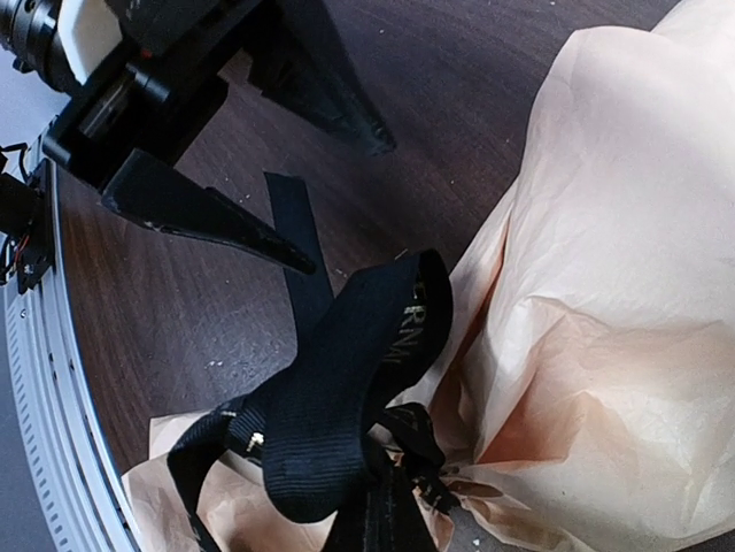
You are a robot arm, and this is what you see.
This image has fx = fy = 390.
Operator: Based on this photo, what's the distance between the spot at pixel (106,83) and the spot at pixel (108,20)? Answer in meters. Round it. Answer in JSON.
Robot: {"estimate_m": 0.03}
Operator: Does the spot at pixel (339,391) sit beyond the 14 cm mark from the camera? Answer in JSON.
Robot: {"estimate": false}
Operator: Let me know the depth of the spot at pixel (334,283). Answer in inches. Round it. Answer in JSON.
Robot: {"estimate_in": 8}
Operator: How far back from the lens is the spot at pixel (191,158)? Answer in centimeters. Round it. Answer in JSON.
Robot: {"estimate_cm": 28}
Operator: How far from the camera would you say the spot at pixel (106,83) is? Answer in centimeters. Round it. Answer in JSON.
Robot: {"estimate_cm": 9}
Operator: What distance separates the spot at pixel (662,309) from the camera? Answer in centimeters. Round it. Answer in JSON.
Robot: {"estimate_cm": 9}
